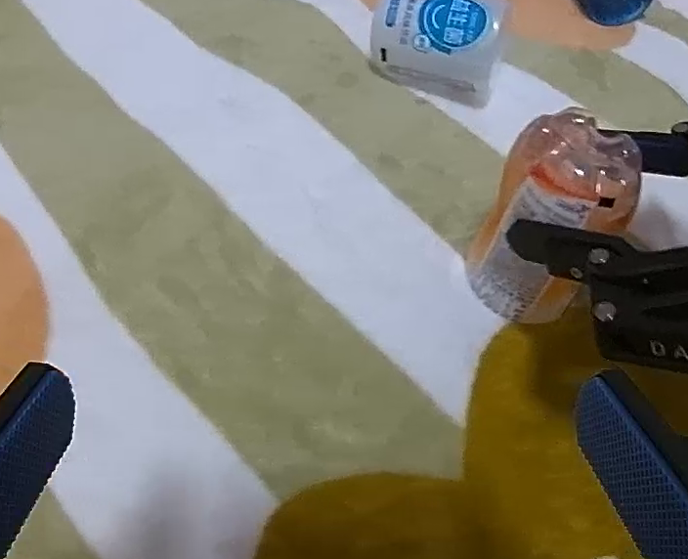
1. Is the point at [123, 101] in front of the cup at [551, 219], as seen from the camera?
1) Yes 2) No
2
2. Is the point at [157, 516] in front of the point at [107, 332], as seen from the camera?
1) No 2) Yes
2
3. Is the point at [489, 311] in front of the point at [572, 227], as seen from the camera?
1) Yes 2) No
2
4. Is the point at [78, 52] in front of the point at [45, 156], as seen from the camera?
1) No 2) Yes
1
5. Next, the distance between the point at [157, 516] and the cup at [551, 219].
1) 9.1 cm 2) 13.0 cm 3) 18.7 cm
3
